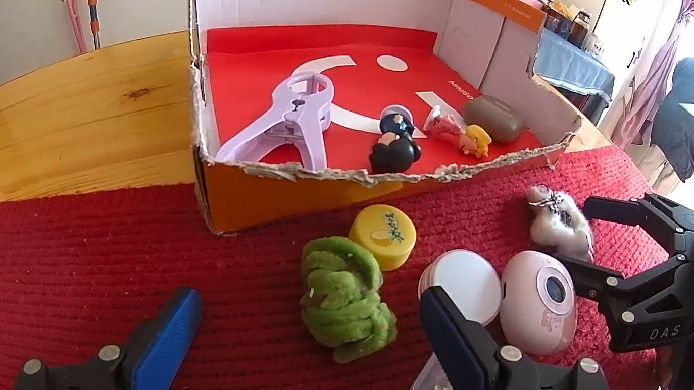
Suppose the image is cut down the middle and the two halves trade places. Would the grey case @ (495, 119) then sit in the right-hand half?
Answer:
no
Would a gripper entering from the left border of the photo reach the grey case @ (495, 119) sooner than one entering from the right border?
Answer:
no
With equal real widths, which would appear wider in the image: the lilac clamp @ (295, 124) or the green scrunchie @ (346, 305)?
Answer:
the green scrunchie
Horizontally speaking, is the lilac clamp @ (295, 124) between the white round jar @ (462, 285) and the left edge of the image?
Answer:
yes
